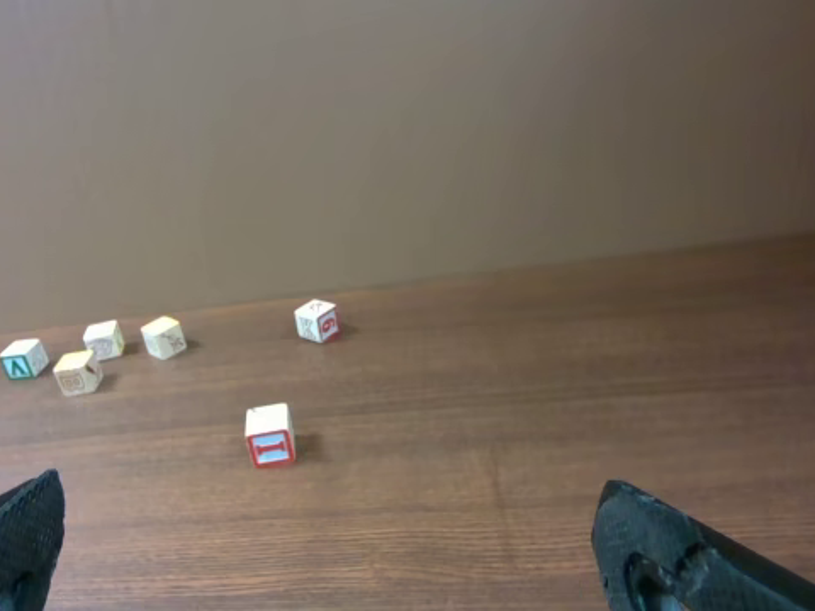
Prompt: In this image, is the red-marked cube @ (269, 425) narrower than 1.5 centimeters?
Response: nope

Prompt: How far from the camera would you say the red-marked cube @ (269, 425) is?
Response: 38.3 centimeters

